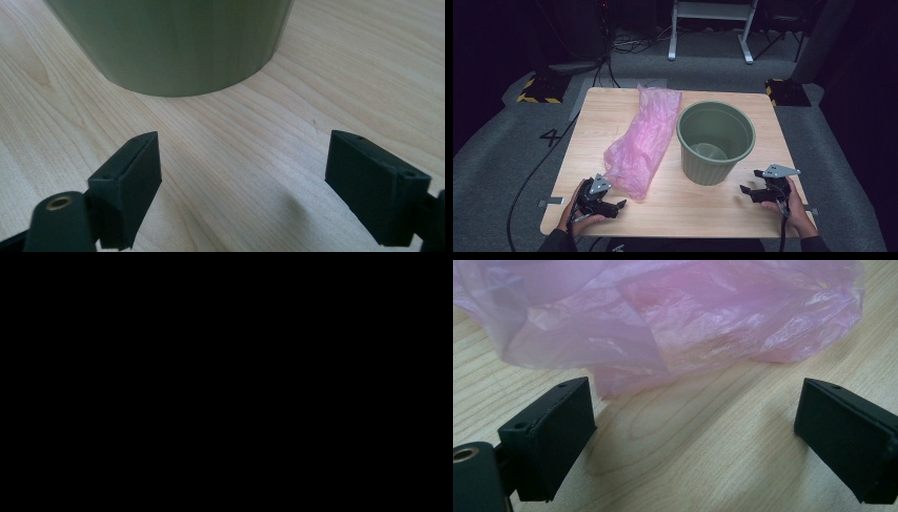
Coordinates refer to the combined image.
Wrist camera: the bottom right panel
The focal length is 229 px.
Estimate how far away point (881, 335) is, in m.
0.121
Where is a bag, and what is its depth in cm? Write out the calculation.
Pixel: (663, 318)
Edge pixels: (485, 329), (849, 329)
Size in the image = 849 - 485 = 364 px
Actual size ≈ 16.9 cm
Distance from the camera = focal length * actual size / size in the image = 229 * 16.9 / 364 = 10.6 cm
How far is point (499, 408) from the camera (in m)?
0.104
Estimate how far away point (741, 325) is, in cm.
10.5
